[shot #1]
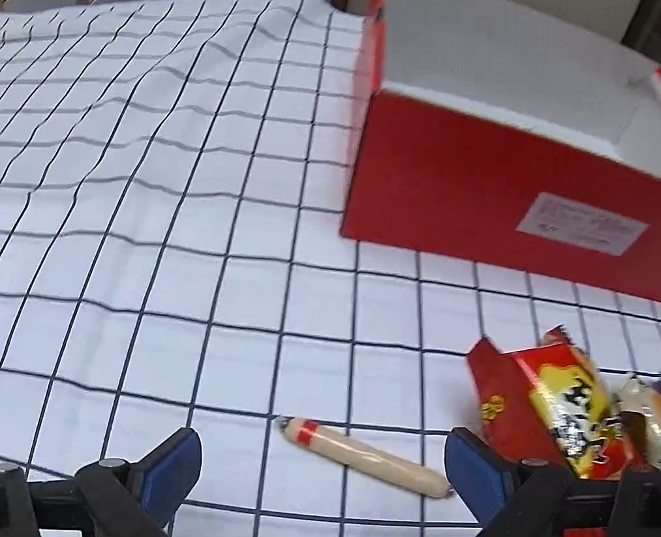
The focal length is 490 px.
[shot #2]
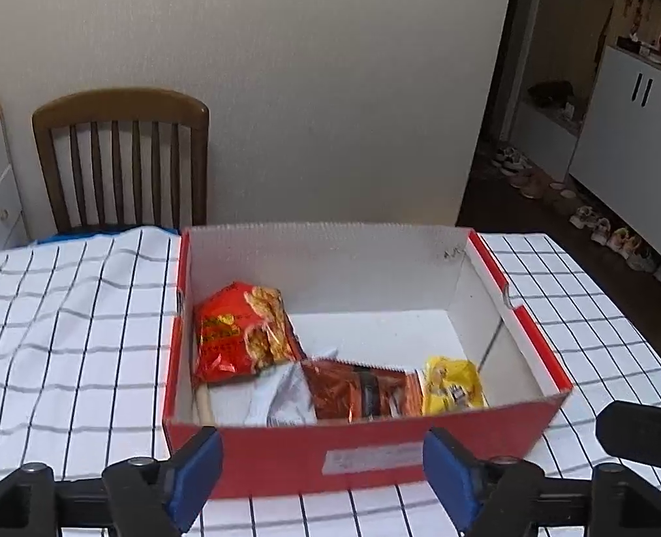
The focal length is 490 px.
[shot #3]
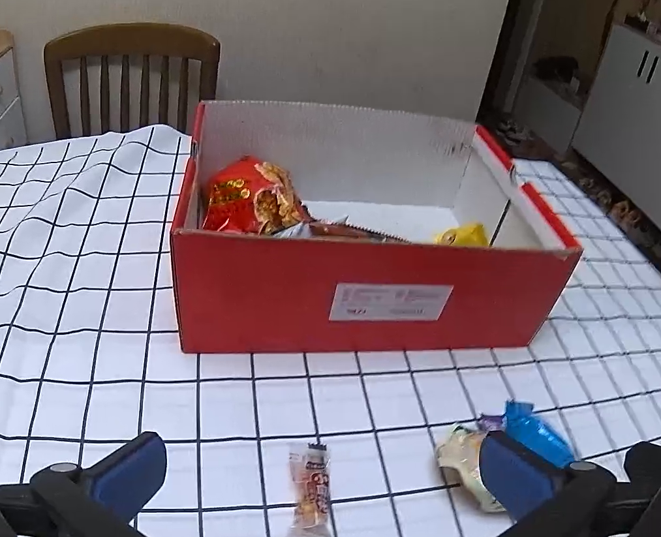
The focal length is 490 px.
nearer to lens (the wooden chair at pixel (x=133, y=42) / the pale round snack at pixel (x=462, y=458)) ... The pale round snack
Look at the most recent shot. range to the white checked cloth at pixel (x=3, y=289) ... 14.1 in
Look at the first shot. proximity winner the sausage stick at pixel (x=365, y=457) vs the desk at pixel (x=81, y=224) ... The sausage stick
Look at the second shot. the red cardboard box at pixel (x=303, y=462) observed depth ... 12.1 in
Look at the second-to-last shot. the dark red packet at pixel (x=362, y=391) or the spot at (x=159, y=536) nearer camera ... The spot at (x=159, y=536)
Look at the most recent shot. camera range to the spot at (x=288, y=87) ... 48.9 in
